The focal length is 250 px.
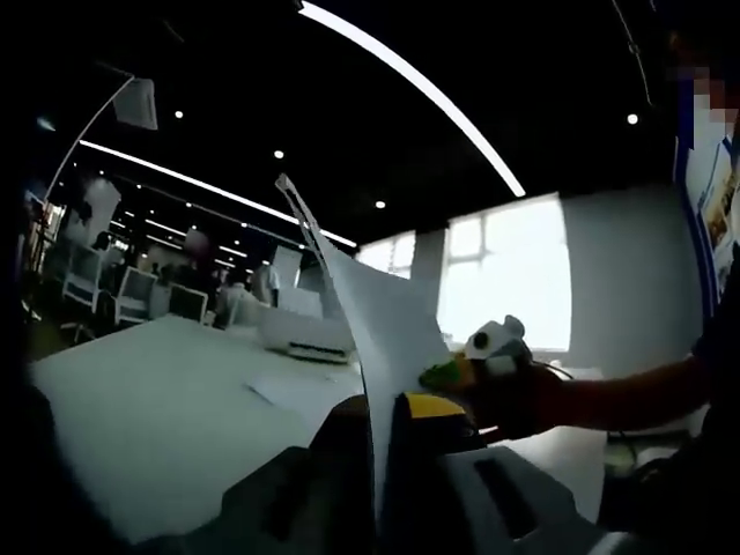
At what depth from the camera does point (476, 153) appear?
2453 millimetres

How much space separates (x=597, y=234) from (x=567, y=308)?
0.83 meters

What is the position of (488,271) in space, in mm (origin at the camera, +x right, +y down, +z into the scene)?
(1160, -99, 2766)

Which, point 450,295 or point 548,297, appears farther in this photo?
point 450,295

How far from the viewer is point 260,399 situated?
27.0 centimetres

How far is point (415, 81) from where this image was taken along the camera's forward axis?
1325 millimetres

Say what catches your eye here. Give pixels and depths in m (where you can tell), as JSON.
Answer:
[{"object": "table", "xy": [150, 405]}, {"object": "sheet", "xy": [306, 391], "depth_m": 0.377}]

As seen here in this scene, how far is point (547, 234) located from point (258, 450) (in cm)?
286.8

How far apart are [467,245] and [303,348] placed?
2.75 metres

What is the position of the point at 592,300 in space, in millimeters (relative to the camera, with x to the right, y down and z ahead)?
(1865, 192, 1691)

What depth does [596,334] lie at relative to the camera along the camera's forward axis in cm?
157.3

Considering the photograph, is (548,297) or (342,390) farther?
(548,297)

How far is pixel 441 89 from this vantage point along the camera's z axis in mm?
1364

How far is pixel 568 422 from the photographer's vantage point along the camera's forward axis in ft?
0.67

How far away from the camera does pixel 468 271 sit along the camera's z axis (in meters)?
3.00

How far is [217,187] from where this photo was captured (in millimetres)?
3043

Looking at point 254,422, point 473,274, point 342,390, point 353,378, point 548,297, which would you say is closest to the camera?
point 254,422

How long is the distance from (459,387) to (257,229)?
19.805 feet
